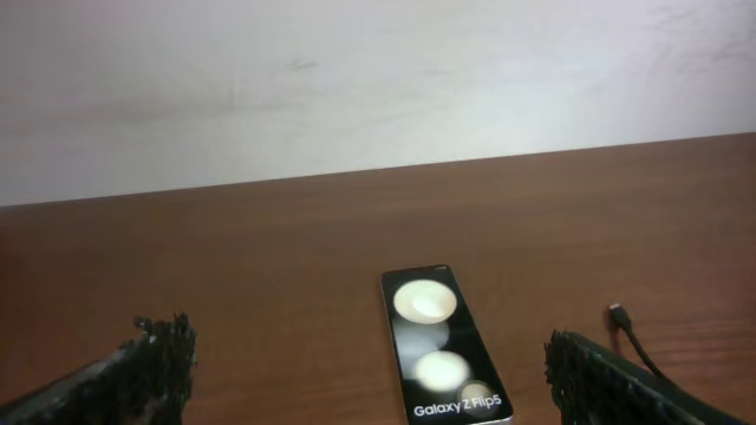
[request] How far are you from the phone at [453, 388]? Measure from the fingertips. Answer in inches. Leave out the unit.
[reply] 8.1
